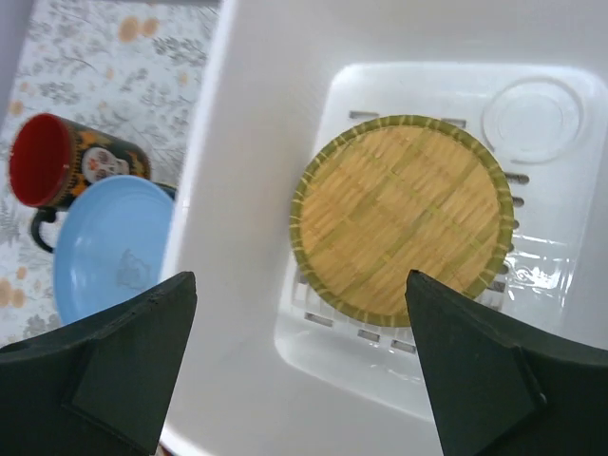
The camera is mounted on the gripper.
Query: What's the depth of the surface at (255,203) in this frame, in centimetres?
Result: Approximately 30.5cm
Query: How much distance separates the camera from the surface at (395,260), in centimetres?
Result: Approximately 31.4cm
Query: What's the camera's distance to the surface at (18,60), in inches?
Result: Approximately 24.8in
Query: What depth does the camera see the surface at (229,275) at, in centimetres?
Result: Approximately 29.2cm
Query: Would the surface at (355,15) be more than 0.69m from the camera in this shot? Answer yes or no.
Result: No
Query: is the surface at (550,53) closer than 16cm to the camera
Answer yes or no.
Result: No
